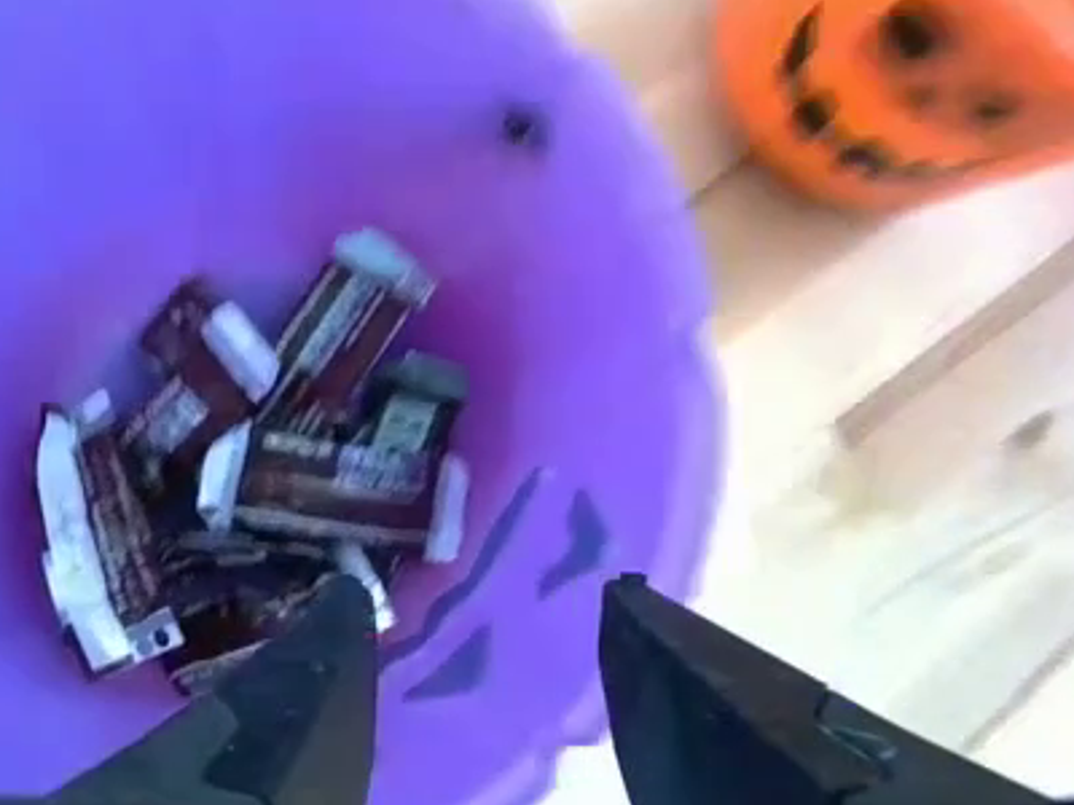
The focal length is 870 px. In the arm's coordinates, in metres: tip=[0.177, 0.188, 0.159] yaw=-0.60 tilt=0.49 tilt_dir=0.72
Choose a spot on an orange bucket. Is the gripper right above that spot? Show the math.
Orange bucket: at (916, 81)
Spot straight below the gripper: (377, 588)
Offset right in the image ≈ 0.128 m
Offset up in the image ≈ 0.128 m
Image right, in the arm's axes = (cos(yaw), sin(yaw)) = (cos(-0.60), sin(-0.60)) = (0.825, -0.565)
Image up, in the arm's axes = (-sin(yaw), cos(yaw)) = (0.565, 0.825)
Move = offset right × image right + offset up × image up = 0.128 × (0.825, -0.565) + 0.128 × (0.565, 0.825) = (0.178, 0.033) m
Goal = tip + move = (0.177, 0.188) + (0.178, 0.033) = (0.355, 0.221) m
Distance to move = √(0.178² + 0.033²) = 0.181 m
Lined up (within 0.02 m)? 0.181 ≥ 0.02, so no
